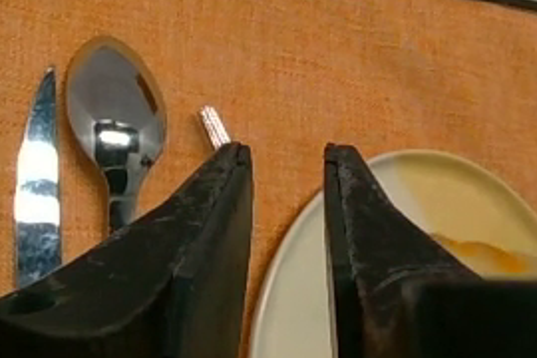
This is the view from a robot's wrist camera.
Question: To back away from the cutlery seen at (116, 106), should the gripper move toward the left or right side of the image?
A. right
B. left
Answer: A. right

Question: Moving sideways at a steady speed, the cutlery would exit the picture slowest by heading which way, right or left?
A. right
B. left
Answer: A. right

